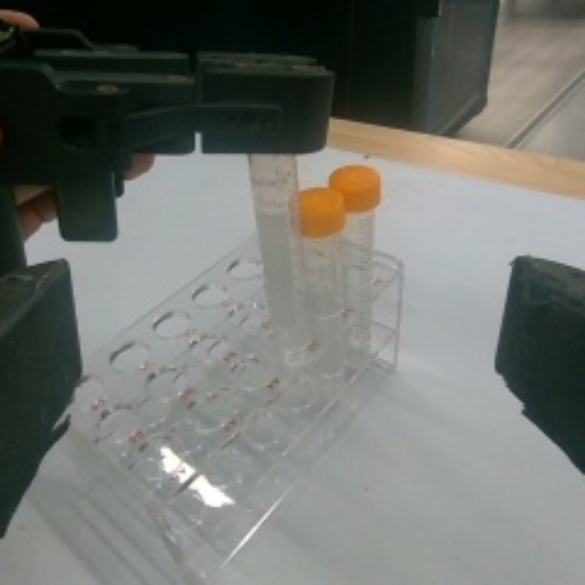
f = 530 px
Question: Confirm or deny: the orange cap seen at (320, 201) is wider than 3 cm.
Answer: No.

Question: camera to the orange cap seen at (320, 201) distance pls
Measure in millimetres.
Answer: About 201 mm.

